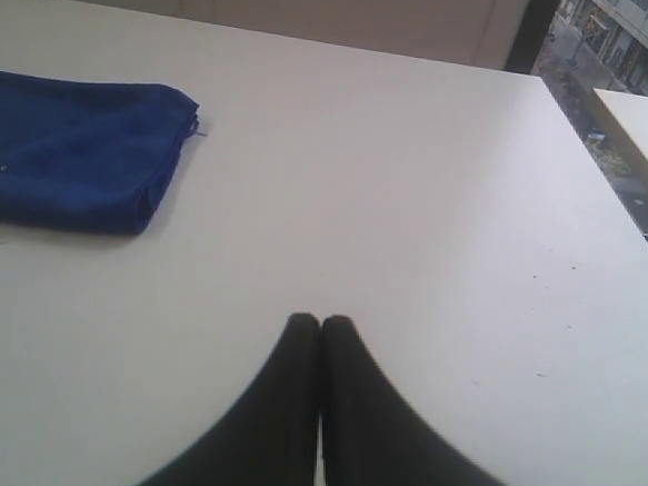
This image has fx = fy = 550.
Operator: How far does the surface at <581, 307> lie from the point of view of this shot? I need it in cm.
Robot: 37.4 cm from the camera.
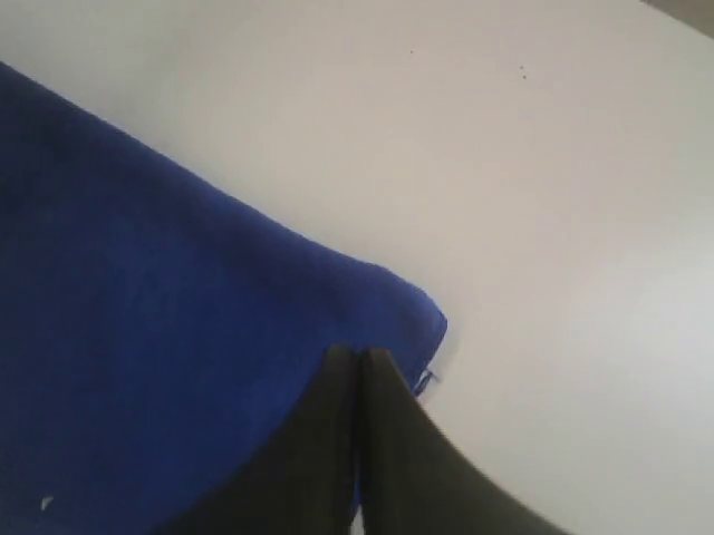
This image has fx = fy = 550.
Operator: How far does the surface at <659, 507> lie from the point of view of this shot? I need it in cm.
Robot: 23.9 cm from the camera.
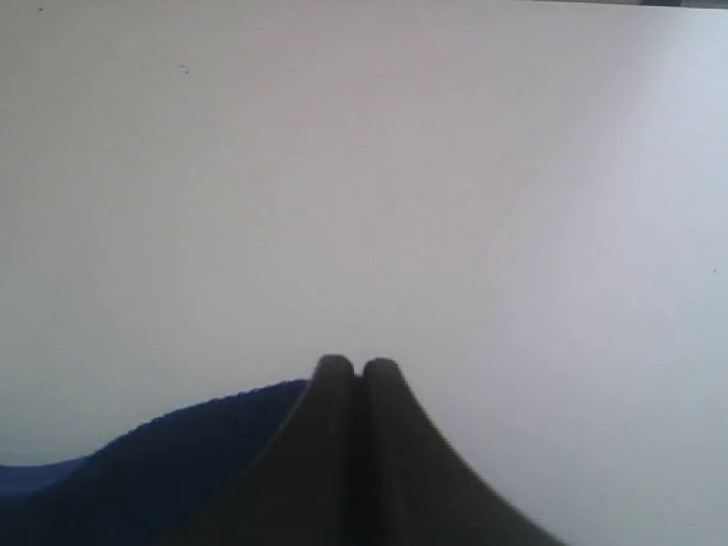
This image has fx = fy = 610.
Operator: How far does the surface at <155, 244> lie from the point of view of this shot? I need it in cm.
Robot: 30.0 cm from the camera.
